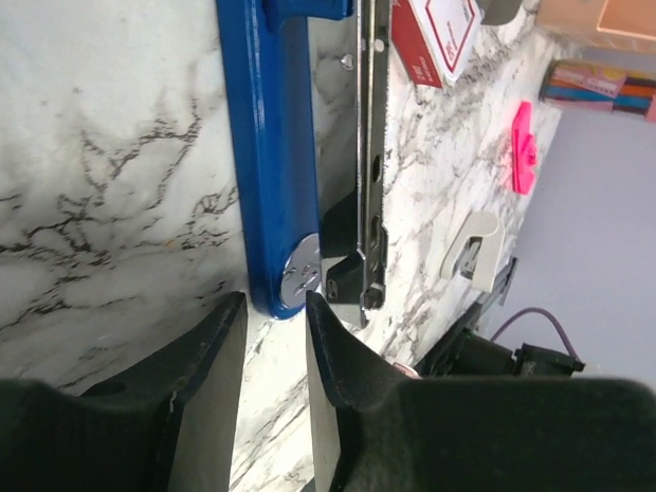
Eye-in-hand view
Query: Determine how far the end effector tips are from the small red-and-white box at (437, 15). No need to be exact.
Result: 12cm
